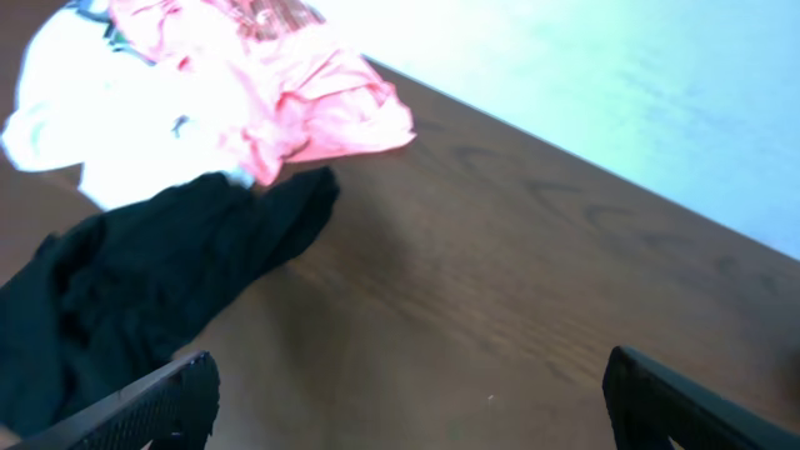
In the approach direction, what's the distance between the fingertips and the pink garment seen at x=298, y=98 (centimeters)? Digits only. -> 42.9
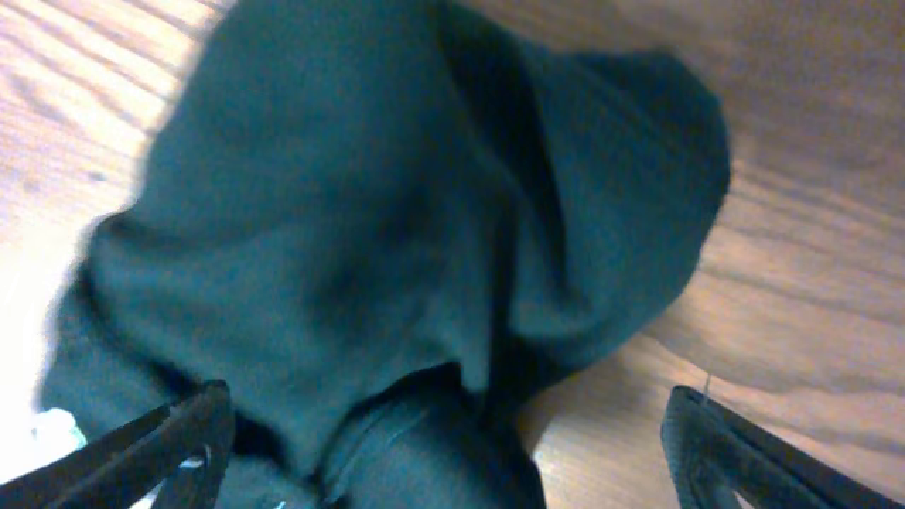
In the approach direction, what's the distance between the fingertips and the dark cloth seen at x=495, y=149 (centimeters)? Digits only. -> 8.4
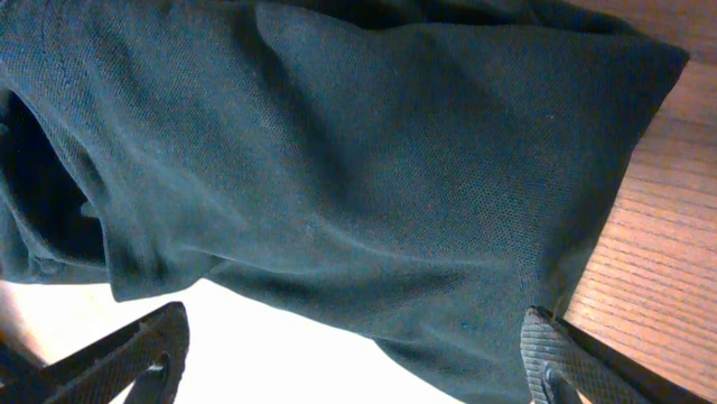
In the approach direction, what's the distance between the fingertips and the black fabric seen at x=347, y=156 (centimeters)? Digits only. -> 5.0
